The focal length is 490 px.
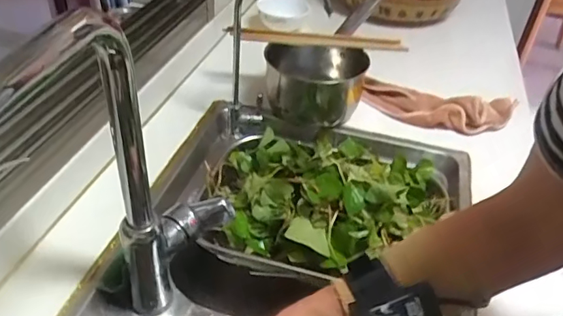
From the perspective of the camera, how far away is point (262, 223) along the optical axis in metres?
0.638

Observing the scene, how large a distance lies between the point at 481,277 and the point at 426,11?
78.4 centimetres

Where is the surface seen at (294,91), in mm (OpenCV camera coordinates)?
(21, -102, 755)

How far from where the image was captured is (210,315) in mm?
535

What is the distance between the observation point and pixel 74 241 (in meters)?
0.657

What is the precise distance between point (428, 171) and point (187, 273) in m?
0.372

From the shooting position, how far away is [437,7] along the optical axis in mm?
1069

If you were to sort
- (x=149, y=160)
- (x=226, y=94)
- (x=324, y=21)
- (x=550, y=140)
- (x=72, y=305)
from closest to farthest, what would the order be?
(x=550, y=140)
(x=72, y=305)
(x=149, y=160)
(x=226, y=94)
(x=324, y=21)

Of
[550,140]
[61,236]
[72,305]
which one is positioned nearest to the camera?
[550,140]

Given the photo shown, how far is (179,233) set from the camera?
515mm

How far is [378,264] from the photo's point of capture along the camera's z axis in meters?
0.438

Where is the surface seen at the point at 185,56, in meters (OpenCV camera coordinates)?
(-0.164, -0.174, 0.845)

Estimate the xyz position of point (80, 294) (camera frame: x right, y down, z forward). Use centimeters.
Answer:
(-20.7, 14.1, 50.6)

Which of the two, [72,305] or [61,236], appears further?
[61,236]

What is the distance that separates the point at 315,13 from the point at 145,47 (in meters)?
0.450

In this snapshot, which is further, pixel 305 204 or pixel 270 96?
pixel 270 96

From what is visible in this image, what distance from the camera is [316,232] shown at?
0.593 meters

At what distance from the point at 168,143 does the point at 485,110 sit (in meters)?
0.504

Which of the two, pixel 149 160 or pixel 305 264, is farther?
pixel 149 160

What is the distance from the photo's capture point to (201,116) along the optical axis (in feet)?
2.536

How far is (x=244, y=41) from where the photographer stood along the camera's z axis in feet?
2.505

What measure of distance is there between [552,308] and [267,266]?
1.014 ft

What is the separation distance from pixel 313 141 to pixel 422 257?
14.88 inches
